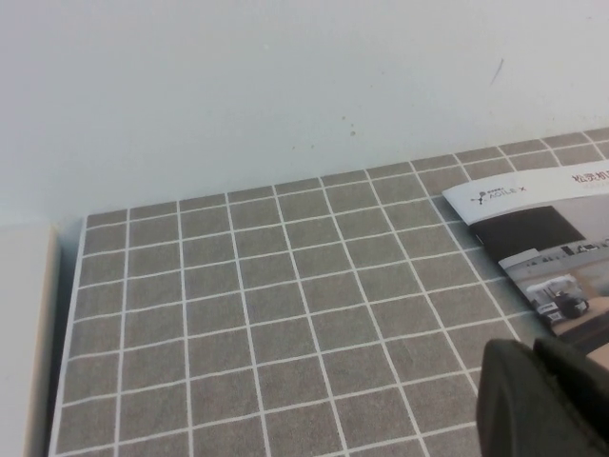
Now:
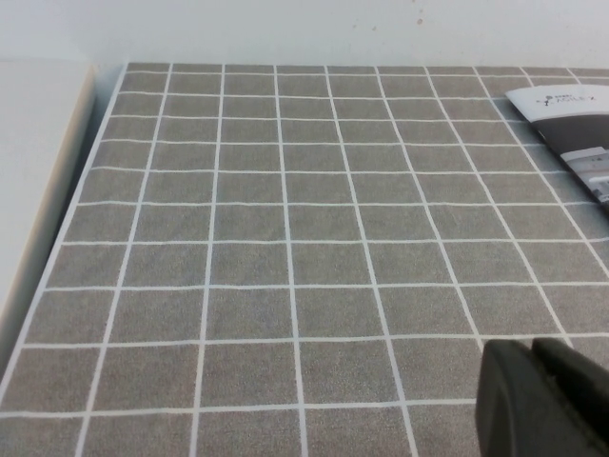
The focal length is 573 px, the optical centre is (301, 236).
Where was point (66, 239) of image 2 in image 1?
[57, 452]
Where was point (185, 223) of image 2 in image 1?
[164, 409]
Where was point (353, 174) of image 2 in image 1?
[313, 316]
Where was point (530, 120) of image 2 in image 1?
[467, 223]
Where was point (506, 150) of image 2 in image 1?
[450, 260]
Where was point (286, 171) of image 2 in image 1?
[251, 324]
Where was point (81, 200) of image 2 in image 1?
[65, 400]
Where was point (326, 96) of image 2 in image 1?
[278, 222]
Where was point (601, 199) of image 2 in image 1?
[540, 311]
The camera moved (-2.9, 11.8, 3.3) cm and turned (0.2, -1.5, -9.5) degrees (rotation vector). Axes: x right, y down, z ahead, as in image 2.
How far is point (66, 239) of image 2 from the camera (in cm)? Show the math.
Match in image 1: (57, 452)
Lens distortion: small
Without the rotation = (57, 452) rotated by (-0.2, 1.5, 9.5) degrees = (42, 410)
Shift in y = 410 − 239 = 171 px
Pixels from centre = 410 − 236 = 174 px
Depth = (focal length × move down − pixels from centre × move ahead) / shift = (573 × 11.8 − 174 × 3.3) / 171 = (6761.4 − 574.2) / 171 = 6187.2 / 171 = 36.2 cm
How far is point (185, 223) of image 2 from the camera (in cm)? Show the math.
Match in image 1: (164, 409)
Lens distortion: small
Without the rotation = (164, 409) rotated by (-0.2, 1.5, 9.5) degrees = (153, 386)
Shift in y = 386 − 223 = 163 px
Pixels from centre = 386 − 236 = 150 px
Depth = (focal length × move down − pixels from centre × move ahead) / shift = (573 × 11.8 − 150 × 3.3) / 163 = (6761.4 − 495) / 163 = 6266.4 / 163 = 38.4 cm
